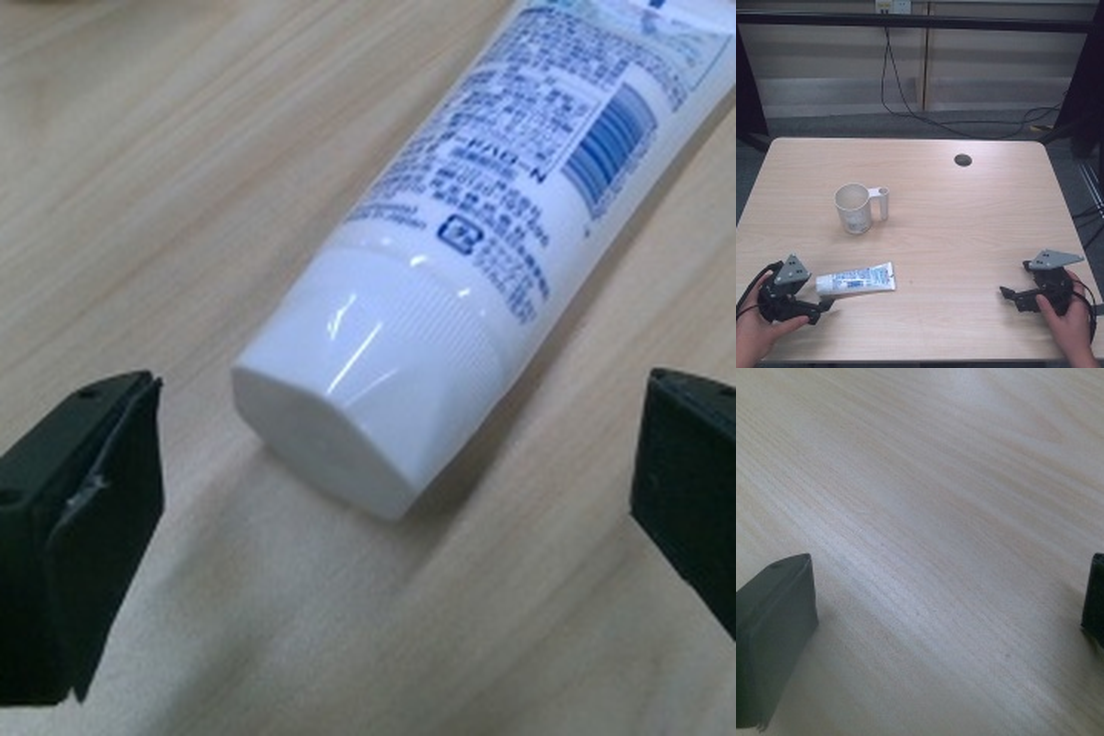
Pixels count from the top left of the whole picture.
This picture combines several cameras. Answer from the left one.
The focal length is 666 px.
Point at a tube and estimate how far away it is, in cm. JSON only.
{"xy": [497, 231], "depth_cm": 10.2}
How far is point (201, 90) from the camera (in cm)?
16.3
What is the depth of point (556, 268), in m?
0.11
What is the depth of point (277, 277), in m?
0.14
